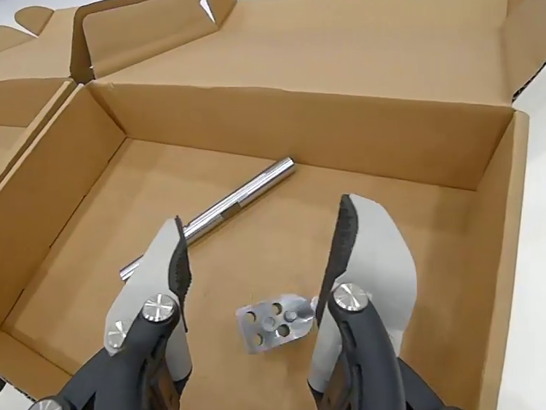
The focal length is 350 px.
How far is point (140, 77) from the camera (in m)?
0.300
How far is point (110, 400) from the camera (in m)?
0.067
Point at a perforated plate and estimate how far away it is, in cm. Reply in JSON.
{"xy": [274, 323], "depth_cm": 19.6}
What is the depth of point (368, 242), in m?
0.098
